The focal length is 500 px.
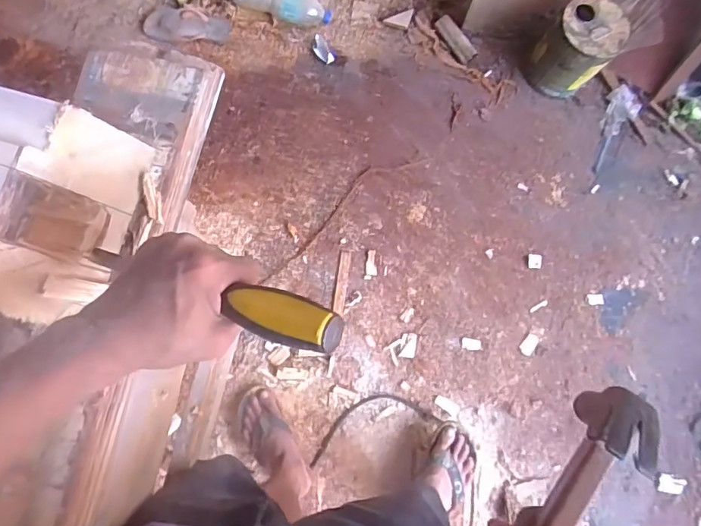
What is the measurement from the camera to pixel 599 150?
4.641 feet

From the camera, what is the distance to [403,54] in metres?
1.41

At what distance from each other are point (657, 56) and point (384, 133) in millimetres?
773

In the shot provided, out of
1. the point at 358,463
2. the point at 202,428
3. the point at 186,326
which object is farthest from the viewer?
the point at 358,463

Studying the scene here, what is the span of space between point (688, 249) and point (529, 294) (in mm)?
496

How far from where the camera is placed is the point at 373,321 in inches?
50.52

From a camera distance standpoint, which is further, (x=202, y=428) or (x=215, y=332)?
(x=202, y=428)

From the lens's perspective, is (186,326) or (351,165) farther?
(351,165)

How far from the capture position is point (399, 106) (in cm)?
137.0

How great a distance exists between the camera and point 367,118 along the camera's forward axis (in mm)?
1360

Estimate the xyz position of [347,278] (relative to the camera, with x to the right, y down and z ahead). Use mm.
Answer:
(-11, 37, 1283)

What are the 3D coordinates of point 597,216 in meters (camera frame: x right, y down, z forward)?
(0.651, -0.125, 1.373)

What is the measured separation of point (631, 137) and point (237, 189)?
3.529 feet

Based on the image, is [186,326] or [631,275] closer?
[186,326]

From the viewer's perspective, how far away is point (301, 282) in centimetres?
127.5

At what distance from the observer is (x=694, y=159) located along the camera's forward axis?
57.09 inches

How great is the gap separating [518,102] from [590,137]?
22.1 centimetres

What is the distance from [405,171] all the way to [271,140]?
36.7 centimetres

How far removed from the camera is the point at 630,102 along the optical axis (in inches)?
56.04

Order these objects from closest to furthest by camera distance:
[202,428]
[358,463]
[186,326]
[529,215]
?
[186,326] < [202,428] < [358,463] < [529,215]

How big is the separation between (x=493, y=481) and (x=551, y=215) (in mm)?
679

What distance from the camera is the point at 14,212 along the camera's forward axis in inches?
15.64

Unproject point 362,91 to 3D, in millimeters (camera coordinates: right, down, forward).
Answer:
(31, -473, 1371)
